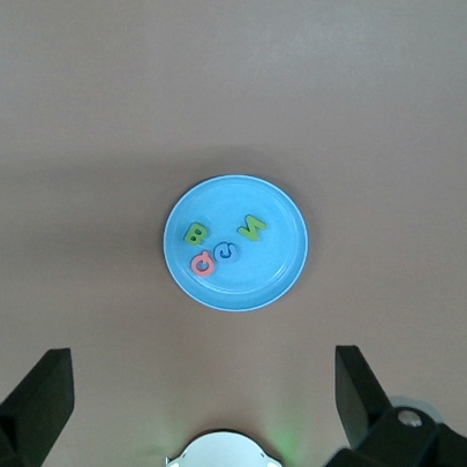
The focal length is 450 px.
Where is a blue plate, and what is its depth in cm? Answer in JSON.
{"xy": [234, 233], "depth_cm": 63.0}
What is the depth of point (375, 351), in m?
0.68
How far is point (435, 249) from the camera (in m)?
0.64
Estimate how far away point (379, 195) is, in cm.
62.2
